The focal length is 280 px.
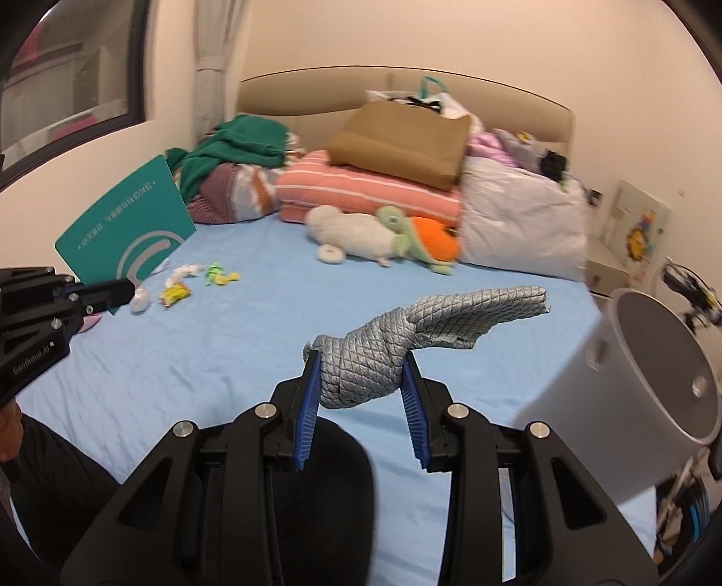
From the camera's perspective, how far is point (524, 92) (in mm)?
851

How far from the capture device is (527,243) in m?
0.689

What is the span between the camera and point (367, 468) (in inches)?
8.70

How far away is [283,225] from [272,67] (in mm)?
974

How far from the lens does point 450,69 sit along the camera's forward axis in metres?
0.918

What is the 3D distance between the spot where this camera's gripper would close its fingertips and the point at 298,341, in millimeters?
409

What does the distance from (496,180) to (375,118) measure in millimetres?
454

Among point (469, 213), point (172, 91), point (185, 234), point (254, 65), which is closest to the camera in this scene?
point (185, 234)

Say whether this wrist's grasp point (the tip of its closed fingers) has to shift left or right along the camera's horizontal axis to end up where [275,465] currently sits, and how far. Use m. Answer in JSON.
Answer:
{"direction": "left", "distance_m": 0.025}

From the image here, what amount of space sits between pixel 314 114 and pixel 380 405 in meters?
1.307

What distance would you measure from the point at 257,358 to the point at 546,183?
872 millimetres

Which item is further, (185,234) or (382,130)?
(382,130)

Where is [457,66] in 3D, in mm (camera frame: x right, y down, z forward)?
(440, -1019, 899)

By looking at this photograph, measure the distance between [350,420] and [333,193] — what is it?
25.71 inches

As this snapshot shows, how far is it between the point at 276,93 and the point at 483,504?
5.152 feet

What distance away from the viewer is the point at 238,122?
966 millimetres

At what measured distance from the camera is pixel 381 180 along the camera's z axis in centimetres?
79.3

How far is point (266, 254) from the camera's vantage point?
0.775 meters

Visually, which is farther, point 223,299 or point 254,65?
point 254,65

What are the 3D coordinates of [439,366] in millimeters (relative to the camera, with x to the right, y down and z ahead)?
(144, 140, 483)

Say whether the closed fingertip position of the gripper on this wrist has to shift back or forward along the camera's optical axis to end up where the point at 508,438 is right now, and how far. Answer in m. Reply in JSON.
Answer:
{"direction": "back", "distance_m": 0.063}

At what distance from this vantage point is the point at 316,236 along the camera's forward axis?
31.56 inches

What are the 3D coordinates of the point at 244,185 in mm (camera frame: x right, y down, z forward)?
(-404, -364, 862)

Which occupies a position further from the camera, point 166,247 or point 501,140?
point 501,140

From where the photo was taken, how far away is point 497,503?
1.66 inches

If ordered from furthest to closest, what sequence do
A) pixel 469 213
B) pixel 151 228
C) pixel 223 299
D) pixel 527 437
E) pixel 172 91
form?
pixel 172 91, pixel 469 213, pixel 223 299, pixel 151 228, pixel 527 437

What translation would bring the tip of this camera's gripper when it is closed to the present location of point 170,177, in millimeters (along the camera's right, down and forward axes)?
(-120, -107, 5)
